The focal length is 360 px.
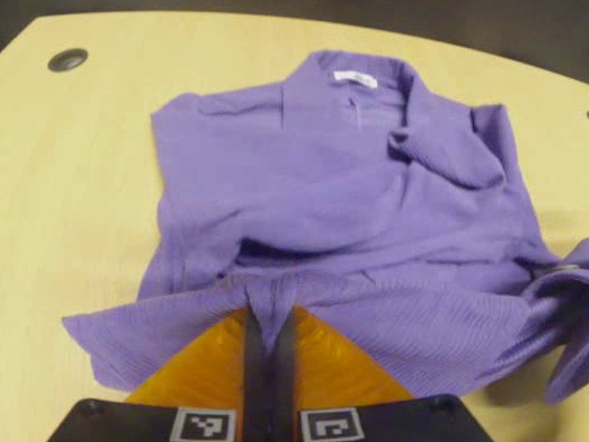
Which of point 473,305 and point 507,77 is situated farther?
point 507,77

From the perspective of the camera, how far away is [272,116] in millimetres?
357

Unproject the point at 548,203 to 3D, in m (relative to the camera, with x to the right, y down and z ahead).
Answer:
(0.325, -0.009, 0.373)

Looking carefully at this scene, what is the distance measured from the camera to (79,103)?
347 millimetres

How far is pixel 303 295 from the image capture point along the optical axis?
0.166 m

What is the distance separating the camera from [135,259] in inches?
10.23

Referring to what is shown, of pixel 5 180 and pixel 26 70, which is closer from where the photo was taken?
pixel 5 180

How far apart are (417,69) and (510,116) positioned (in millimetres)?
165

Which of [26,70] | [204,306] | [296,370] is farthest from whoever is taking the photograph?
[26,70]

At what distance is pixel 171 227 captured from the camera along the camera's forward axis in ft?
0.856

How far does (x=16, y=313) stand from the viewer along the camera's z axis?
0.701ft

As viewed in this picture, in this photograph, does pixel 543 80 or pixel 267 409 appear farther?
pixel 543 80

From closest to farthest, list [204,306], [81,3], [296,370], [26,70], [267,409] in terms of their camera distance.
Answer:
[267,409] → [296,370] → [204,306] → [26,70] → [81,3]

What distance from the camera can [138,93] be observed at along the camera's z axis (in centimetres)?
36.8

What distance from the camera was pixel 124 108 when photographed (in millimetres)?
350

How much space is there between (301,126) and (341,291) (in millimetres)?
232

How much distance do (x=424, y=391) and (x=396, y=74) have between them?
15.74 inches

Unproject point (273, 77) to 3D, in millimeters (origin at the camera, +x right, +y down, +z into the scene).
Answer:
(-24, -203, 413)

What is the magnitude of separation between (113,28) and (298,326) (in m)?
0.568

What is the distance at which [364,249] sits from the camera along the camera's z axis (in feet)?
0.887

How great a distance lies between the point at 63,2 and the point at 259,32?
15.96 inches

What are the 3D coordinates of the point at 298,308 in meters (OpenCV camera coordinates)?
(0.002, 0.045, 0.155)

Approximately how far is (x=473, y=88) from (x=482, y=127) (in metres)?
0.146
